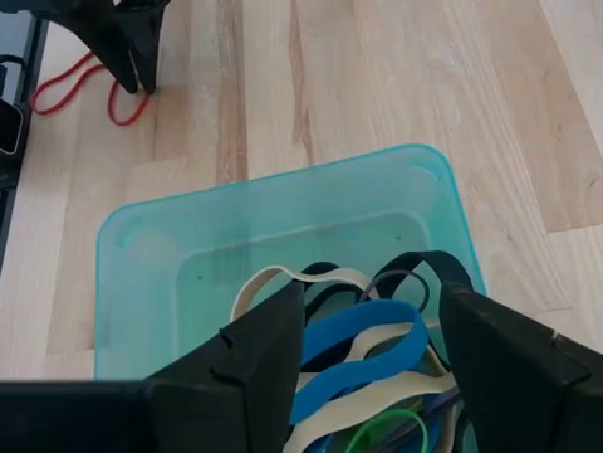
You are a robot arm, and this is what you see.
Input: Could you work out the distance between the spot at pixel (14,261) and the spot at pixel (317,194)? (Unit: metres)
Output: 0.227 metres
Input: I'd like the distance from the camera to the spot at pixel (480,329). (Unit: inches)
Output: 3.1 inches
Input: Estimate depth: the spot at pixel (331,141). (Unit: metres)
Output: 0.288 metres
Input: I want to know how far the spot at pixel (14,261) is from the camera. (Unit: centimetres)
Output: 30.3 centimetres
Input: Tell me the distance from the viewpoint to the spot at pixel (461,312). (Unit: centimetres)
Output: 8.8 centimetres
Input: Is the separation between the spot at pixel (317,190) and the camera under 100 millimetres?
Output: nope
